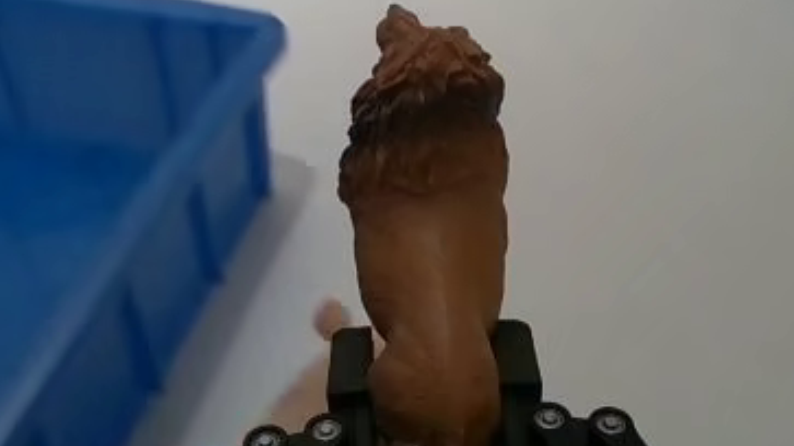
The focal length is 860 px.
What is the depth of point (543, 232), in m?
0.34
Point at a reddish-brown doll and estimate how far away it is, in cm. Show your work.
Position in the image: (423, 241)
Endpoints: (355, 265), (503, 268)
Apparent size = sqrt((503 - 355)**2 + (268 - 265)**2) = 148 px
True size ~ 2.8 cm
Depth = focal length * true size / apparent size = 860 * 2.8 / 148 = 16.3 cm
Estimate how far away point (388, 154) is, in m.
0.16
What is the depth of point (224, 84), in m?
0.28
